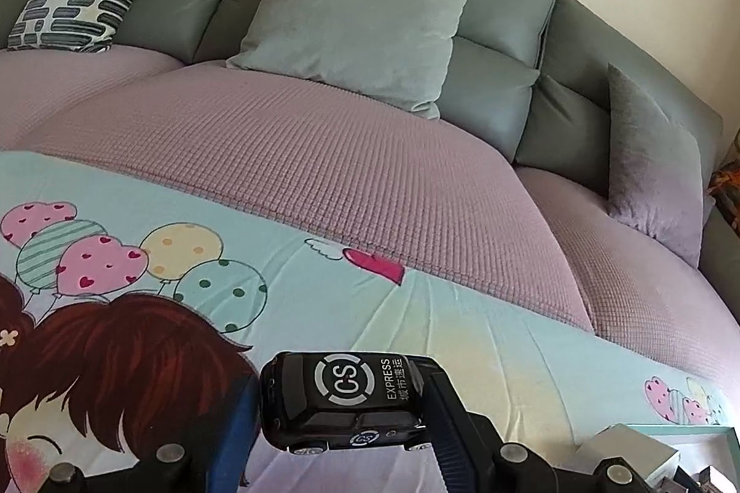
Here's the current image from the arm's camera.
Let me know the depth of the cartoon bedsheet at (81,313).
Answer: 7.1 inches from the camera.
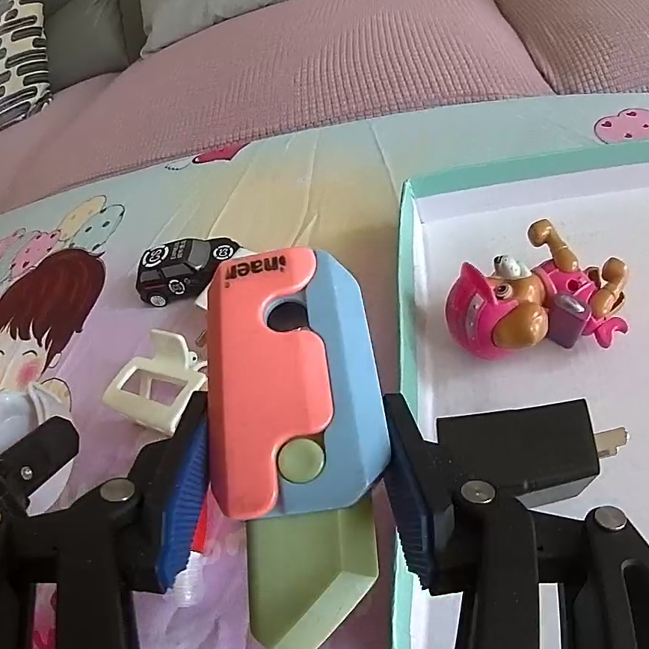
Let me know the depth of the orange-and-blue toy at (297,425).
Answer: 3.8 inches from the camera.
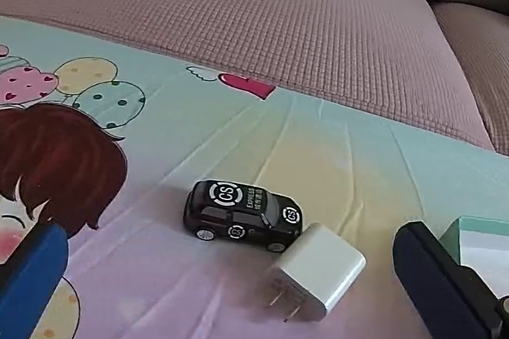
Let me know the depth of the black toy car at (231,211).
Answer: 8.5 inches from the camera.
